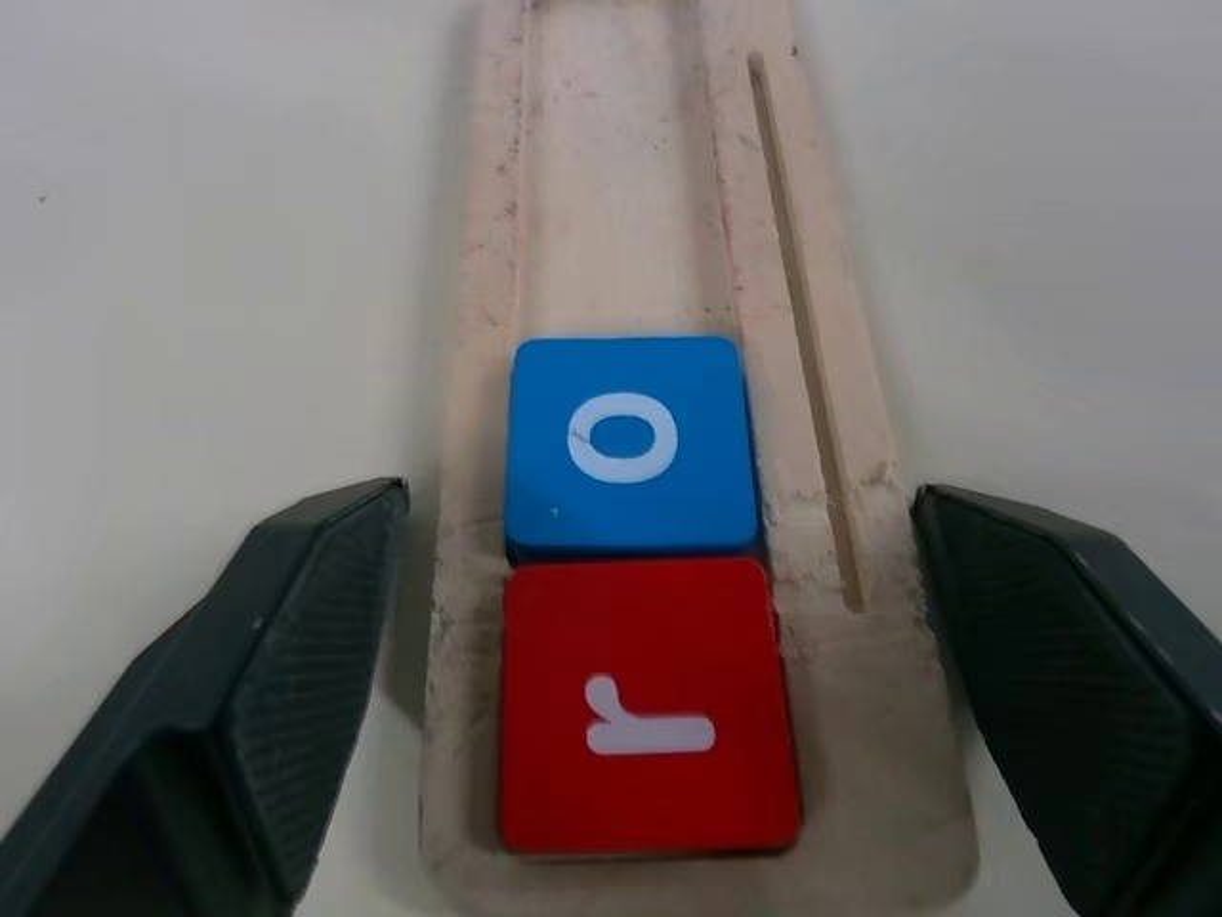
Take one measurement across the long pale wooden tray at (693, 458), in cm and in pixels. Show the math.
Actual size ≈ 6.0 cm
Opposite edges: (443, 458), (892, 458)
Apparent size = 892 - 443 = 449 px
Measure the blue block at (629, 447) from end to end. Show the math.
Actual size ≈ 3.1 cm
Opposite edges: (509, 449), (750, 446)
Apparent size = sqrt((750 - 509)^2 + (449 - 446)^2) = 241 px
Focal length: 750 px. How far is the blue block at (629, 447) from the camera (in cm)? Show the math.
Depth = focal length * actual size / apparent size = 750 * 3.1 / 241 = 9.6 cm
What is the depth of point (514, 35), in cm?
13.8
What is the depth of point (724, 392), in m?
0.099
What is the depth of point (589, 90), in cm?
13.5
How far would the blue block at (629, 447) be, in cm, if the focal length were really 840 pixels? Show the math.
Depth = focal length * actual size / apparent size = 840 * 3.1 / 241 = 10.8 cm
